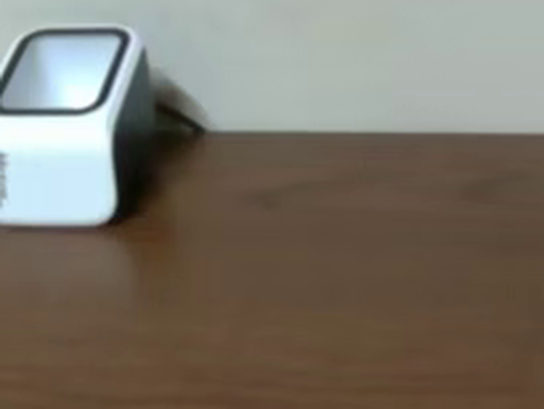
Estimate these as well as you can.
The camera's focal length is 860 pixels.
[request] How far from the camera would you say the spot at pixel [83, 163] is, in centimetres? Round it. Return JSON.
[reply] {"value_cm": 50}
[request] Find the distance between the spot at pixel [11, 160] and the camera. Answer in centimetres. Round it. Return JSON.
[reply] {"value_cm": 51}
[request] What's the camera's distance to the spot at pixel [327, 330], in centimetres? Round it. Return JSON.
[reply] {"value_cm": 41}
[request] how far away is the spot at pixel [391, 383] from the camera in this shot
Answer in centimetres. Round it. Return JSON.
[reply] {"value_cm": 37}
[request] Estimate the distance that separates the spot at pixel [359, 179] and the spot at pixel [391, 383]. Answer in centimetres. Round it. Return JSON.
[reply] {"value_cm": 21}
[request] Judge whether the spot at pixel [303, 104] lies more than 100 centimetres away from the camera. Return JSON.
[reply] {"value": false}
